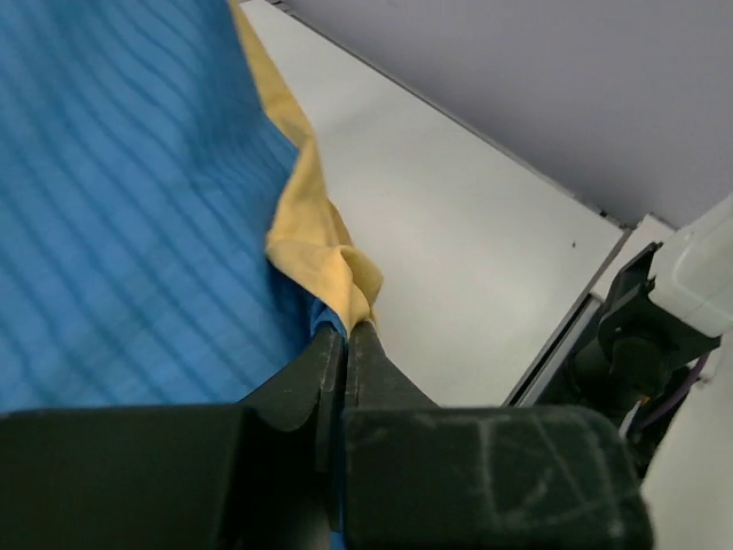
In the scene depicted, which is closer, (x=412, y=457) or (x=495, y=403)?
(x=412, y=457)

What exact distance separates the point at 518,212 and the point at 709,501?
34.4cm

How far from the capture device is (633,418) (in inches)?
16.28

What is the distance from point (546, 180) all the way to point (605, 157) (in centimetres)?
8.1

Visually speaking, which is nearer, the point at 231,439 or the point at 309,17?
the point at 231,439

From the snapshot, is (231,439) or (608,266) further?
(608,266)

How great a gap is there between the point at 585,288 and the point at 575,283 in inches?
0.48

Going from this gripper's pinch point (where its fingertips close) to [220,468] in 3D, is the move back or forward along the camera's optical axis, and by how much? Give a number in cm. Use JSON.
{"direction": "back", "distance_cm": 11.5}

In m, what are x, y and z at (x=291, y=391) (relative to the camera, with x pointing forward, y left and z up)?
(0.088, 0.015, -0.022)

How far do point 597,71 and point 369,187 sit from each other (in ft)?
1.03

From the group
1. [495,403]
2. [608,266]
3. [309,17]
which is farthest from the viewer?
[309,17]

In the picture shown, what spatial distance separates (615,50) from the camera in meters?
0.52

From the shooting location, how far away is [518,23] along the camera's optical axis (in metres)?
0.57

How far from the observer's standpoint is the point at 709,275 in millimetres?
272

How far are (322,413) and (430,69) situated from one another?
2.342 ft

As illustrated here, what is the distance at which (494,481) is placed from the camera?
0.03m

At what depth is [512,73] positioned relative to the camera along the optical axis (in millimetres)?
611

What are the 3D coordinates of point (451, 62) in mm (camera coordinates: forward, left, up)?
(661, -122, 325)

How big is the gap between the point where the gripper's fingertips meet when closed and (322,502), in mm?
80

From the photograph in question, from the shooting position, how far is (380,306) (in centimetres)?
44.0

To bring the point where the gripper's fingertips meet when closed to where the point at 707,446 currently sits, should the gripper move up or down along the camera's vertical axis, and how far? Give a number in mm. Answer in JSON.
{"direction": "down", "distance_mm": 138}

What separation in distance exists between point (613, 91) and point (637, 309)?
355mm

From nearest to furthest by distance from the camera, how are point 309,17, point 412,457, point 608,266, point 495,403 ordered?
point 412,457 → point 495,403 → point 608,266 → point 309,17

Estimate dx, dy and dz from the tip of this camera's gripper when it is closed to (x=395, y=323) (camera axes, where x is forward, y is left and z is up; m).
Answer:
(0.283, -0.031, -0.024)

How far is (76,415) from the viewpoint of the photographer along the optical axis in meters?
0.03

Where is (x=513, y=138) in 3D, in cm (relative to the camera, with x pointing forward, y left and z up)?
(65.6, -21.1, 21.1)

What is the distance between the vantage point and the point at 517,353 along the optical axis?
437 millimetres
